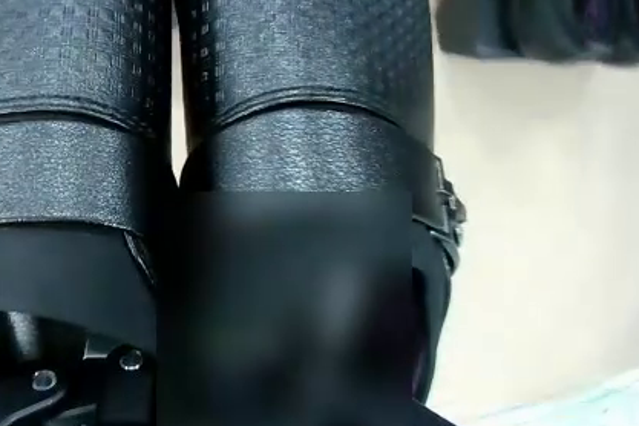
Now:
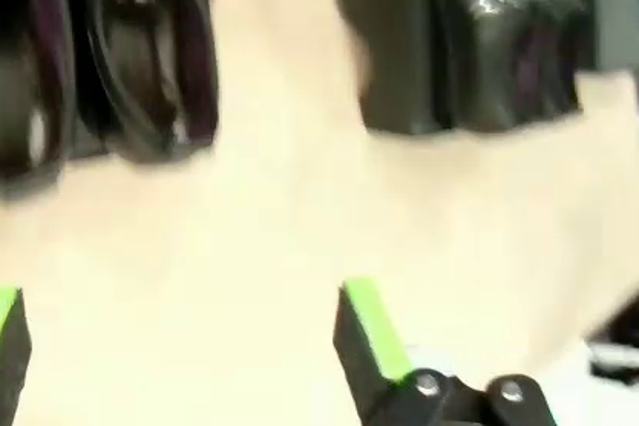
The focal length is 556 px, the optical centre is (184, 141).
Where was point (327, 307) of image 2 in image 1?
hidden
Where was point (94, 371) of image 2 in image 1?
hidden
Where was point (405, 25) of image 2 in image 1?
out of view
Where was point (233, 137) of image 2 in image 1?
hidden
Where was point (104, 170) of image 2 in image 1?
hidden
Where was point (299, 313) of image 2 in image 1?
hidden
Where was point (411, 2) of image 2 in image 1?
out of view
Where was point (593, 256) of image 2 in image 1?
out of view
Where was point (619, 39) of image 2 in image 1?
out of view
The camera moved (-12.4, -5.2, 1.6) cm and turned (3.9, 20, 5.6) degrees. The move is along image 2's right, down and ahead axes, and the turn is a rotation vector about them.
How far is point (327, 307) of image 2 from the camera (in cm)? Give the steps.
Match in image 1: hidden, so can't triangulate
Depth: about 48.0 cm
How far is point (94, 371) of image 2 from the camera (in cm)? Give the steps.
Match in image 1: hidden, so can't triangulate
Depth: about 39.8 cm
